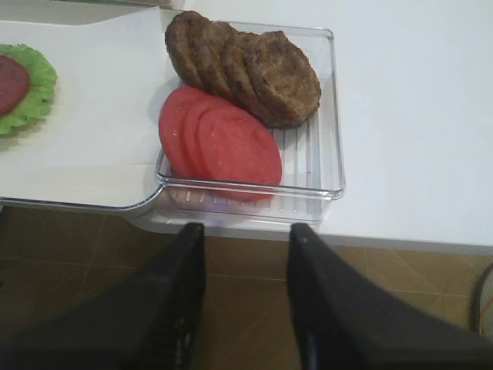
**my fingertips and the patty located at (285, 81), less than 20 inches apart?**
yes

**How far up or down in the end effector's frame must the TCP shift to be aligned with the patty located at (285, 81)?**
1.1 inches up

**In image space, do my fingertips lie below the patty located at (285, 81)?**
yes

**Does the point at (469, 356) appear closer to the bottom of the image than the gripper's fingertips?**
yes

